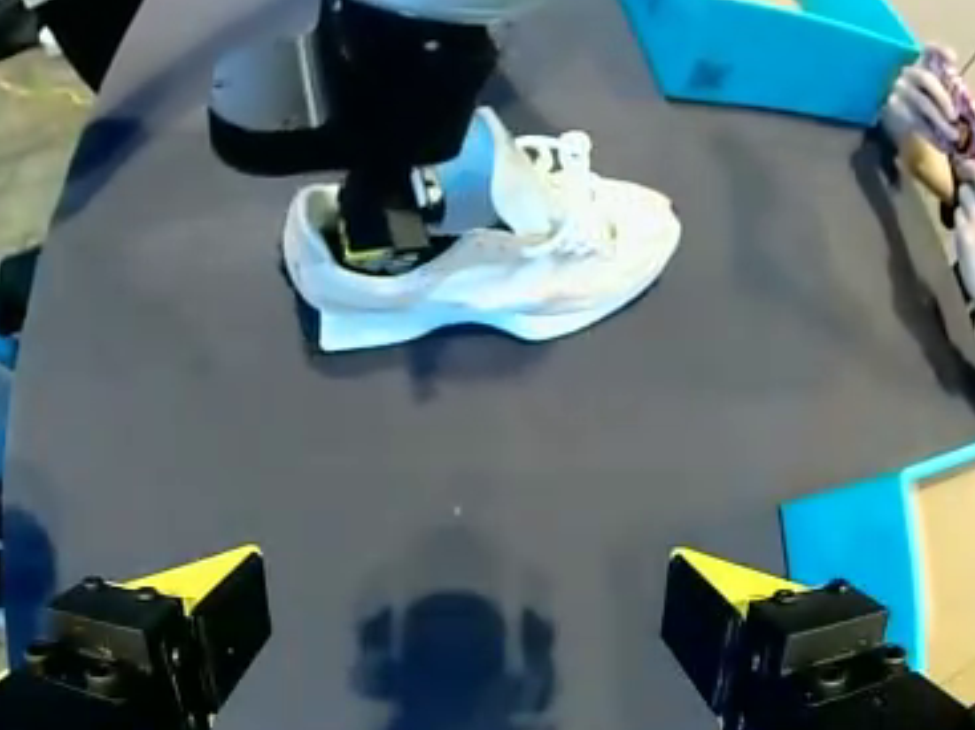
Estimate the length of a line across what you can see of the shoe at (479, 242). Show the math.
Physical size ≈ 22.9 cm
Endpoints: (320, 315), (615, 181)
Apparent size = √((615 - 320)² + (315 - 181)²) = 324 px
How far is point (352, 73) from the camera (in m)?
0.191
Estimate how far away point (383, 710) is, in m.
0.320
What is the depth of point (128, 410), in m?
0.387
